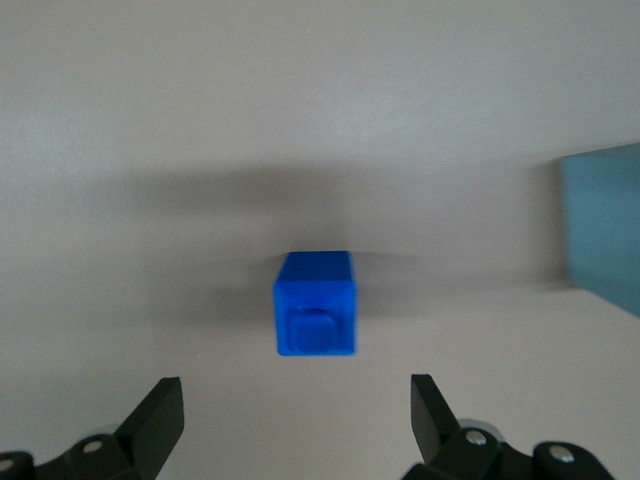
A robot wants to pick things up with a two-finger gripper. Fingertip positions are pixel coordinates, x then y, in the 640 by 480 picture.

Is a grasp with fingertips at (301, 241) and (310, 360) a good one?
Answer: Yes

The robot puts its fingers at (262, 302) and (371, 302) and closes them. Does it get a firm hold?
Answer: Yes

